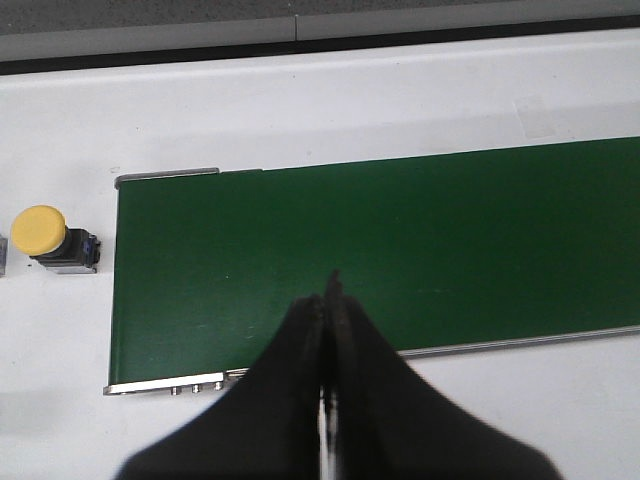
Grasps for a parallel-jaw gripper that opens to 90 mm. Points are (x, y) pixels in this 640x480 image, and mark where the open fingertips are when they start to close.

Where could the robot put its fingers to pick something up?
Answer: [[28, 273], [84, 212]]

